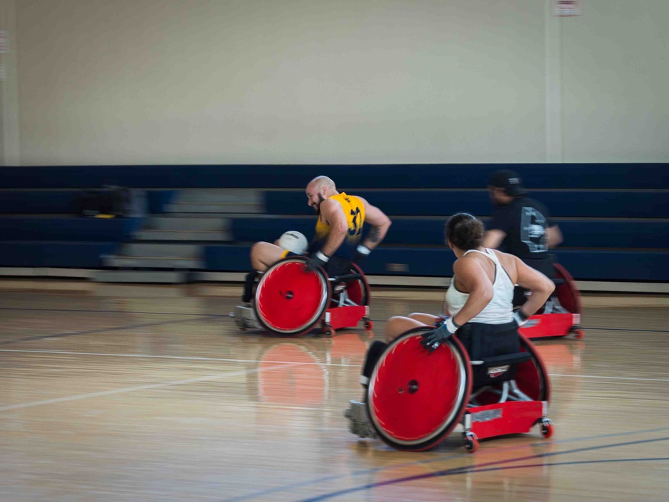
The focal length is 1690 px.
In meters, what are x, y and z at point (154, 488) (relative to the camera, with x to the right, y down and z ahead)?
(-0.62, 0.82, 5.83)

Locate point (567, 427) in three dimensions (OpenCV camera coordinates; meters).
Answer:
(1.00, 0.76, 7.25)

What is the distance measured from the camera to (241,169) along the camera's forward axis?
20389 millimetres

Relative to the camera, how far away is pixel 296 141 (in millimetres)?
20968

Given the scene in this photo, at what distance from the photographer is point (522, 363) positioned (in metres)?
6.93

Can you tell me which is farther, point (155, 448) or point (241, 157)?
point (241, 157)

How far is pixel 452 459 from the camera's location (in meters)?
6.39

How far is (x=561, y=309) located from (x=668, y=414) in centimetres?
416

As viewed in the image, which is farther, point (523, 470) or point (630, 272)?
point (630, 272)

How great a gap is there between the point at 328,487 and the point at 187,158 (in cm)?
1621

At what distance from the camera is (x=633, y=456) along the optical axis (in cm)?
637

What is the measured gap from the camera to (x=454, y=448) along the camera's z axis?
6.68 metres

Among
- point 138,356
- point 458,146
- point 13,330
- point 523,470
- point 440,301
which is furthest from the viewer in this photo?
point 458,146

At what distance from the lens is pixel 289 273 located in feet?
37.5

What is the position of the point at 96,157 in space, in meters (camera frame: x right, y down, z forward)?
(-3.16, -1.24, 22.42)

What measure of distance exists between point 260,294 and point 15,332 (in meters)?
2.08

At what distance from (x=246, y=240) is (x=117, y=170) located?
9.53 ft

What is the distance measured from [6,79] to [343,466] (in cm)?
1732

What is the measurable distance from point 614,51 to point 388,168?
9.43 feet

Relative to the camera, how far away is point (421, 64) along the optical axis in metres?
19.9

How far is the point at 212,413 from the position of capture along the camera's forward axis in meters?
7.87

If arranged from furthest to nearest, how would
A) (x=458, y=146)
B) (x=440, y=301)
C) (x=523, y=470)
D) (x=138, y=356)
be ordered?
(x=458, y=146), (x=440, y=301), (x=138, y=356), (x=523, y=470)
